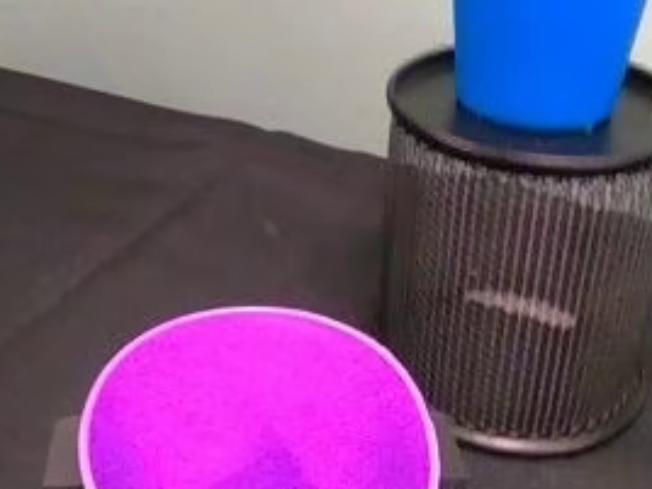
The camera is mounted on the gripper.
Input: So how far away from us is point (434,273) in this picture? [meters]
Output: 0.285 meters.
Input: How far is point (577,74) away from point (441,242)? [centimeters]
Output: 5.8 centimeters.
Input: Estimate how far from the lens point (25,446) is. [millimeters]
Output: 289 millimeters.
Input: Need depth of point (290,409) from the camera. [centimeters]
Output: 16.8 centimeters.
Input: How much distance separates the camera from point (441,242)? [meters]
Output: 0.279 meters.
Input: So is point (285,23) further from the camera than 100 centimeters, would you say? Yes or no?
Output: No.
